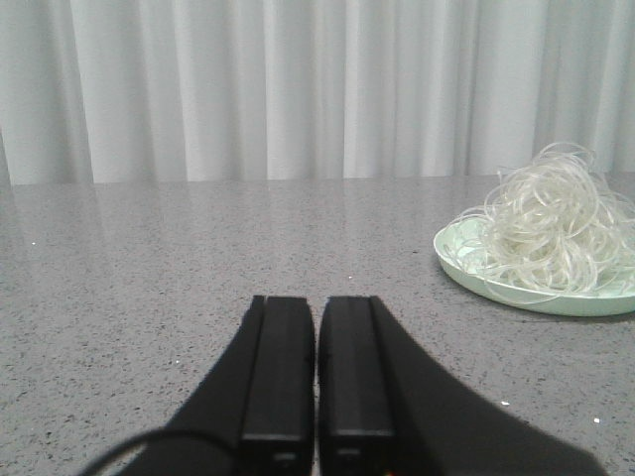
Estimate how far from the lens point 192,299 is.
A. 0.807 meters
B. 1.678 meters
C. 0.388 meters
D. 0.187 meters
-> C.
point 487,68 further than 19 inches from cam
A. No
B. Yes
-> B.
